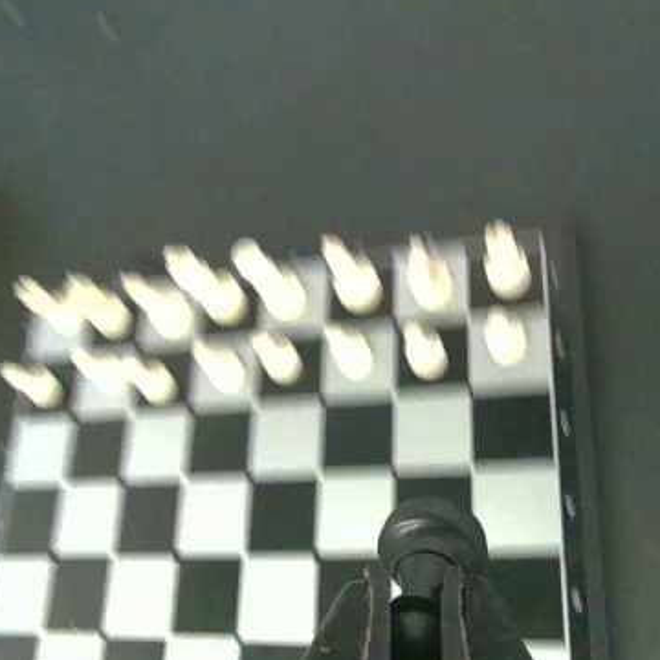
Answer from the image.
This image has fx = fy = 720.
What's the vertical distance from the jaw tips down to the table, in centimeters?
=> 19.2 centimeters
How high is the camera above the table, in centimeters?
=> 29.0 centimeters
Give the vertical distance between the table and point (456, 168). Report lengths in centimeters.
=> 0.0 centimeters
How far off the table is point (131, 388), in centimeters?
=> 1.7 centimeters
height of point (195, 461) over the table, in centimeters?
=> 1.7 centimeters
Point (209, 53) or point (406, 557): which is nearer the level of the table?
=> Point (209, 53)
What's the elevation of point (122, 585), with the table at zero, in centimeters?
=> 1.6 centimeters
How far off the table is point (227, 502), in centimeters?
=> 1.7 centimeters
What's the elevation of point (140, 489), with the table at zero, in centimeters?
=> 1.6 centimeters
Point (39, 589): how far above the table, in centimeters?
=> 1.6 centimeters
